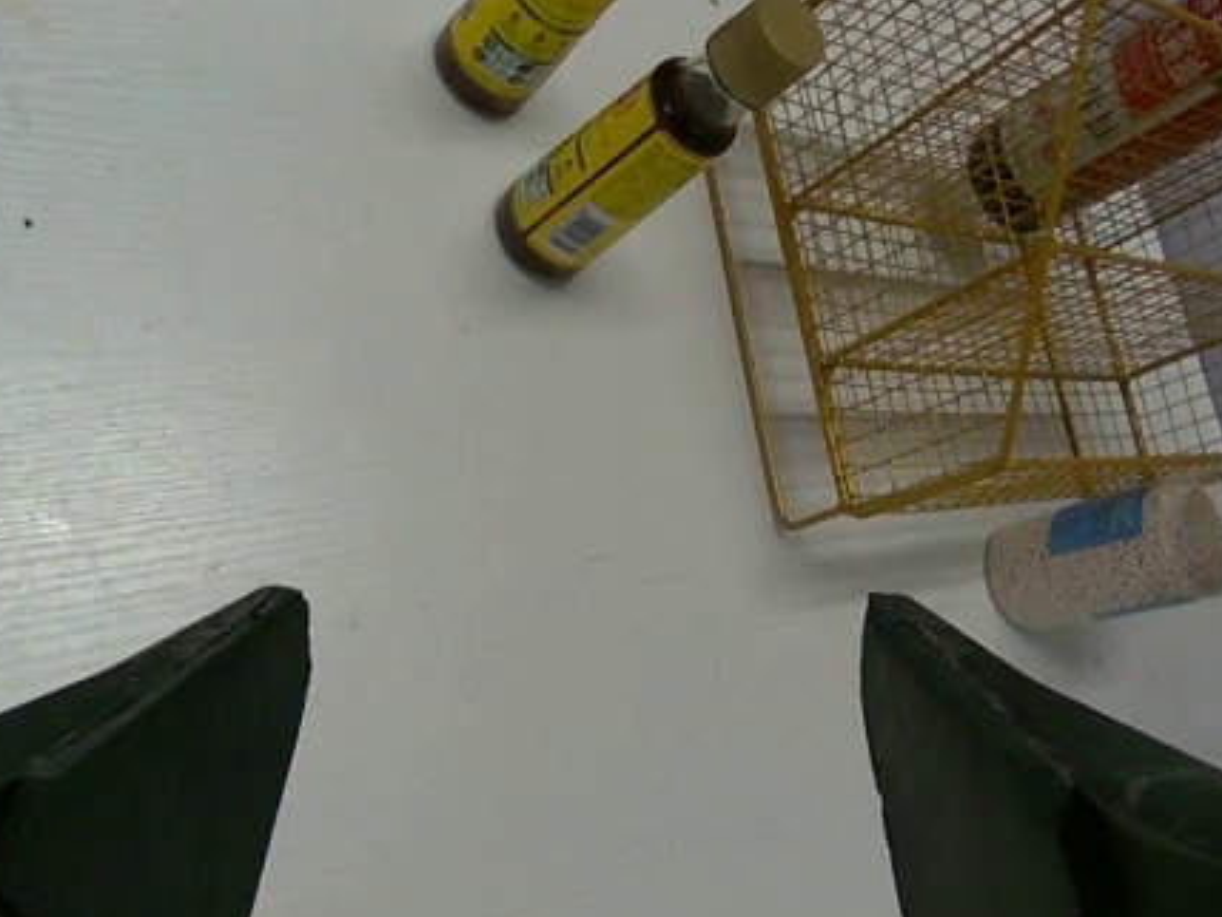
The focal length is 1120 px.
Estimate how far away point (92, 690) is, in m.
0.103
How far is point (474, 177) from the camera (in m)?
0.451
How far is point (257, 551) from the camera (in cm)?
36.2
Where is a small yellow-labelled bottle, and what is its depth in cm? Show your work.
Pixel: (662, 132)
Edge pixels: (627, 93), (694, 175)
Span in pixels = √((694 - 627)² + (175 - 93)²) = 106 px
Real span ≈ 3.5 cm
Distance = focal length × real span / span in pixels = 1120 × 3.5 / 106 = 37.0 cm
